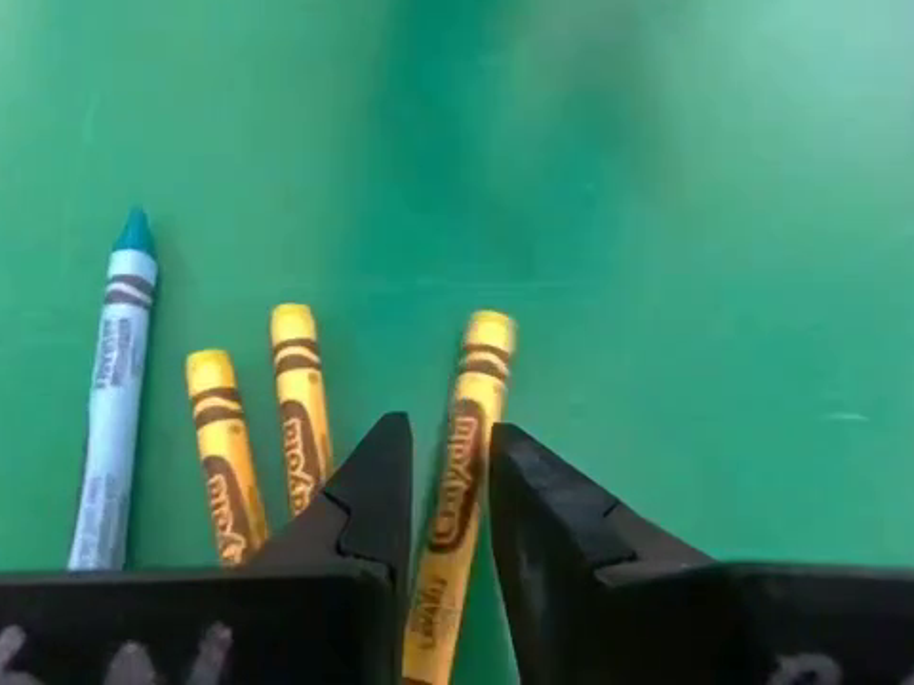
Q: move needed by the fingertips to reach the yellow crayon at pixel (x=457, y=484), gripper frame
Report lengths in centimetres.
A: 0.2 to the right, 0.8 down, 0.2 forward
